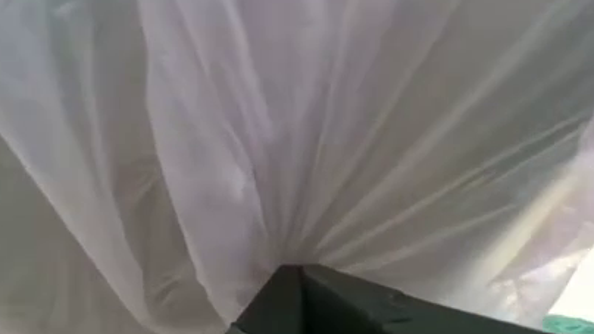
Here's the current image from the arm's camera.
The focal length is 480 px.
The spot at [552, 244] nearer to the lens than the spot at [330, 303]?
Nope

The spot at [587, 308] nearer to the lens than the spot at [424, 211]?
Nope

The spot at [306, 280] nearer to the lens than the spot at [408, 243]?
Yep

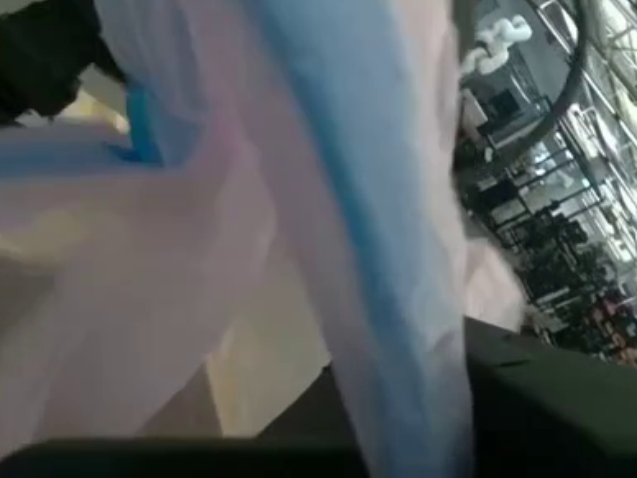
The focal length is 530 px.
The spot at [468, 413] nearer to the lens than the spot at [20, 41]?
Yep

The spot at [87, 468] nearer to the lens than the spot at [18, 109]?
Yep

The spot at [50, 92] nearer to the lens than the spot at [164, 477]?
Nope

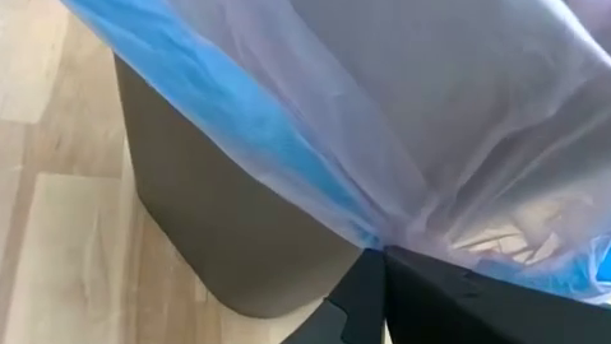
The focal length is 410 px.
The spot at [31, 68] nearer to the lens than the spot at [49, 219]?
Nope

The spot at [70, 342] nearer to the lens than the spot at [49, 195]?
Yep

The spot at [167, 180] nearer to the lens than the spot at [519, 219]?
Nope

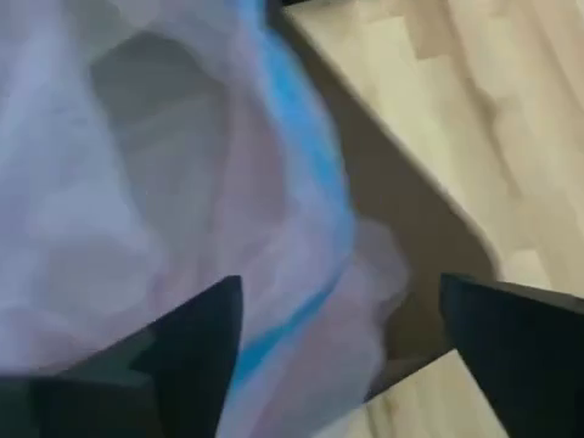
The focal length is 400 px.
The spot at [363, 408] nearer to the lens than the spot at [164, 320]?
Nope

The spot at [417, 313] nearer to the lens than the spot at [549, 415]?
Nope

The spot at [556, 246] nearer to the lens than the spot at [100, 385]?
Nope

